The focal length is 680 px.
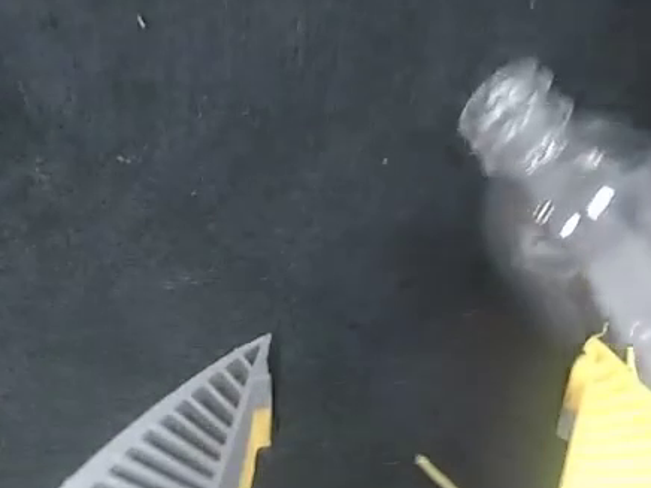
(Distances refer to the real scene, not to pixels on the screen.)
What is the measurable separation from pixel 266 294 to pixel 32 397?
0.229 feet

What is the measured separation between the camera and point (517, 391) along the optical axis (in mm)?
185

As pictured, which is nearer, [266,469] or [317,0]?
[317,0]

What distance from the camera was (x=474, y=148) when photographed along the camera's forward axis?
16.0cm

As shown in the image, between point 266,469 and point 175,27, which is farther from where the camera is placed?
point 266,469

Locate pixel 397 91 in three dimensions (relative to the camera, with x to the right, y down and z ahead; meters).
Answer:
(0.016, -0.035, 0.155)

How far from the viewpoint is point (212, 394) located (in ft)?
0.368

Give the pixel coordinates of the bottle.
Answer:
(609, 273)

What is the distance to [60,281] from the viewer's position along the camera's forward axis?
171 millimetres

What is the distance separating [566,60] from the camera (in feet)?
0.501

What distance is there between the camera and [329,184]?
16.3 centimetres

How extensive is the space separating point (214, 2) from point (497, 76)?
0.211ft

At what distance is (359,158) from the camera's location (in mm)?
161

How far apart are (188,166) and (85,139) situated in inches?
0.92

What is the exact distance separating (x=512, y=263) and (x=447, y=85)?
0.048m

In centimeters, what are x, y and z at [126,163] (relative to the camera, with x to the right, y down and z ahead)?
(-4.6, -1.9, 16.0)

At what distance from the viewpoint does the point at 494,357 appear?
0.181 metres
